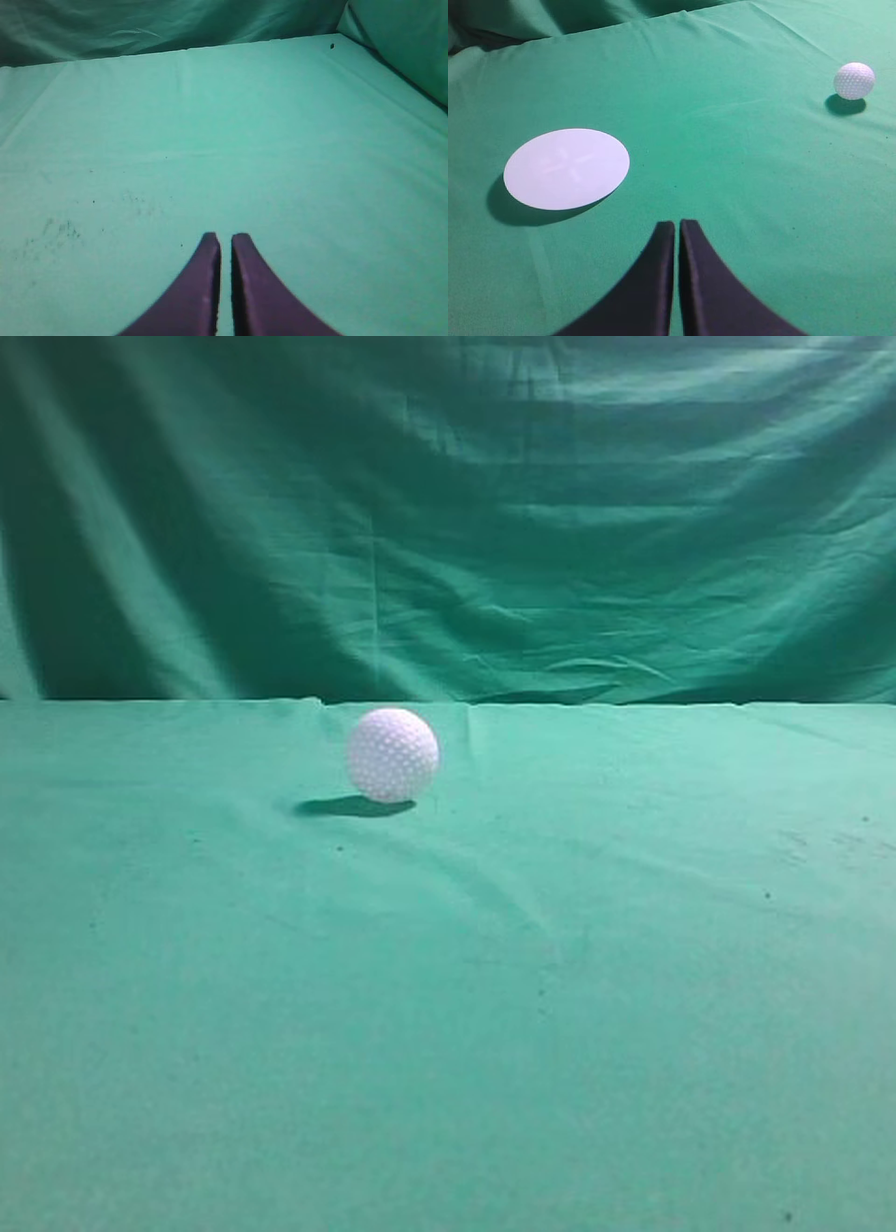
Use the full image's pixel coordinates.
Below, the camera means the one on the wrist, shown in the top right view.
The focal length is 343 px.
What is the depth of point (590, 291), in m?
0.247
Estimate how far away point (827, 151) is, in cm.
33.2
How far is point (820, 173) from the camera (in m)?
0.311
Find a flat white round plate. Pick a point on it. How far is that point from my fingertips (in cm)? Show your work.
Where the fingertips would meet: pixel (678, 247), depth ≈ 12.0 cm
Flat white round plate: pixel (567, 169), depth ≈ 34.1 cm
Forward = object depth - fingertip depth = 34.1 - 12.0 = 22.1 cm
Right of the fingertips ≈ -10.6 cm
Down from the fingertips ≈ -1.9 cm
Total distance = sqrt(forward^2 + right^2 + down^2) = sqrt(22.1^2 + (-10.6)^2 + (-1.9)^2) = 24.6 cm
